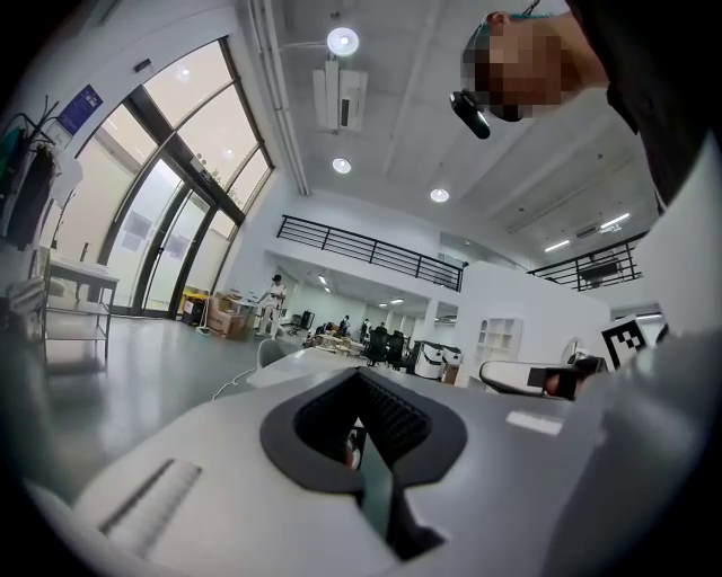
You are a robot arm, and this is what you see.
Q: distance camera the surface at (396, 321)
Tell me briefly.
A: Relative to the camera, the surface at (396, 321) sits at a depth of 621.0 cm.
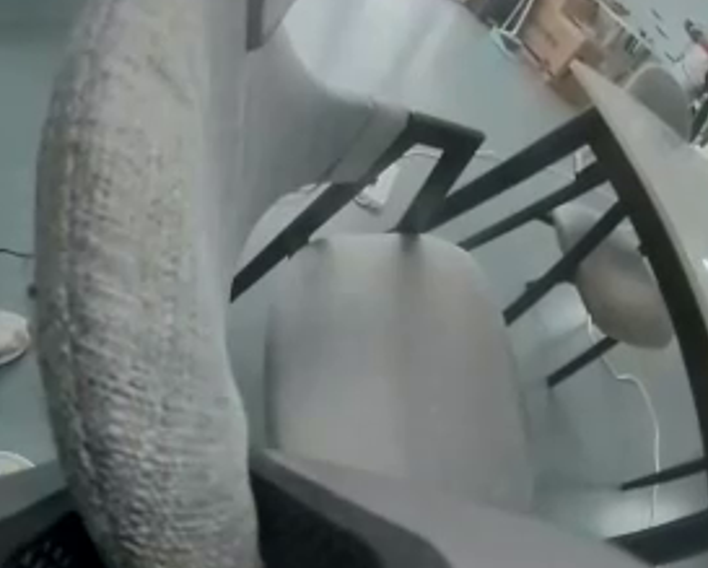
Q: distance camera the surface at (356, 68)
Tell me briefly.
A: Relative to the camera, the surface at (356, 68) sits at a depth of 169.2 cm.
